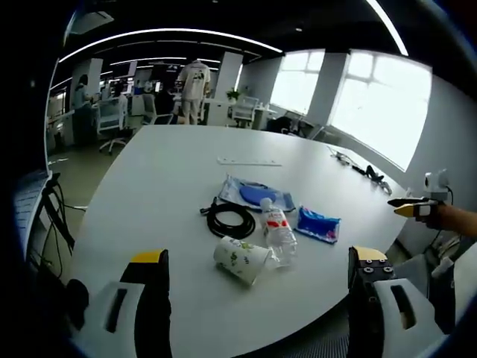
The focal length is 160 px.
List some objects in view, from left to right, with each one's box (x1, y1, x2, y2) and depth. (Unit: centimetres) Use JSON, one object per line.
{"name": "white office chair", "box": [142, 94, 174, 125], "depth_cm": 180.9}
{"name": "black coiled cable", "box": [200, 197, 256, 239], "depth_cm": 34.4}
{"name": "floral paper cup", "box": [214, 236, 270, 286], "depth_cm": 22.8}
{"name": "white ruler", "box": [217, 157, 282, 166], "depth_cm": 62.1}
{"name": "blue and white packet", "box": [218, 175, 296, 212], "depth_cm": 45.7}
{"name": "green potted plant", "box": [226, 89, 240, 104], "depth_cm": 323.5}
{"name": "white office chair", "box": [232, 96, 259, 128], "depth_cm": 318.6}
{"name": "clear plastic bottle", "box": [260, 198, 297, 266], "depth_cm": 29.4}
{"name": "blue tissue pack", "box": [294, 206, 341, 244], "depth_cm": 40.0}

